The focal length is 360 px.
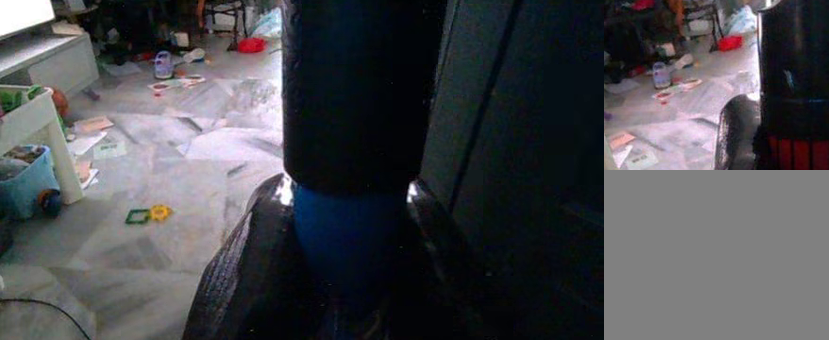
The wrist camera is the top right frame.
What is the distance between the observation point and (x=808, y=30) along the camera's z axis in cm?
7.1

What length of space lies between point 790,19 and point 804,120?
0.068 feet

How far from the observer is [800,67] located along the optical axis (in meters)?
0.073

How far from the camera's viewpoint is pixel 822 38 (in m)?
0.070

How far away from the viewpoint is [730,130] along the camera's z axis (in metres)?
0.089

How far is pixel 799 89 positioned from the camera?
7.2 centimetres

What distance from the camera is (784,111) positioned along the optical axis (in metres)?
0.075

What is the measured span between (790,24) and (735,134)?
29 mm

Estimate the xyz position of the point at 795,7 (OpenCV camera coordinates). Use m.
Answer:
(0.016, -0.015, 0.071)

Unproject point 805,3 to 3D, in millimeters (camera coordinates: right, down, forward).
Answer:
(18, -16, 70)

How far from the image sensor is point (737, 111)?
0.097 meters

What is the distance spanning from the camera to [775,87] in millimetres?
75

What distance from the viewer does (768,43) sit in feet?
0.245

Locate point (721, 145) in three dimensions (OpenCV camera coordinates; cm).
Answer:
(0.1, 1.4, 8.6)
